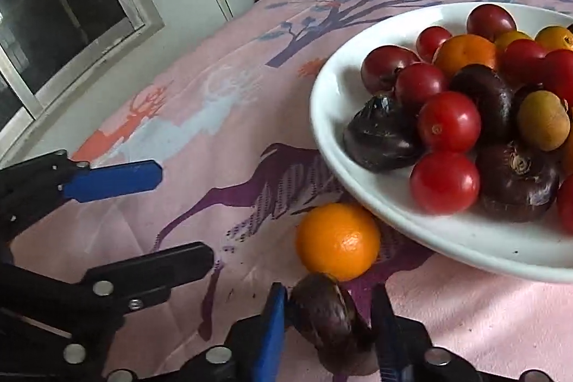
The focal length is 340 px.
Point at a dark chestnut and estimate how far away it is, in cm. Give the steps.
Location: (335, 327)
Edge pixels: (312, 345), (358, 310)
Size in the image = sqrt((358 - 312)**2 + (345 - 310)**2) = 58 px
Actual size ~ 2.0 cm
Depth = focal length * actual size / size in the image = 340 * 2.0 / 58 = 11.7 cm
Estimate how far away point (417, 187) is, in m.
0.141
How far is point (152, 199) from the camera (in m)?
0.238
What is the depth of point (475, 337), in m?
0.120
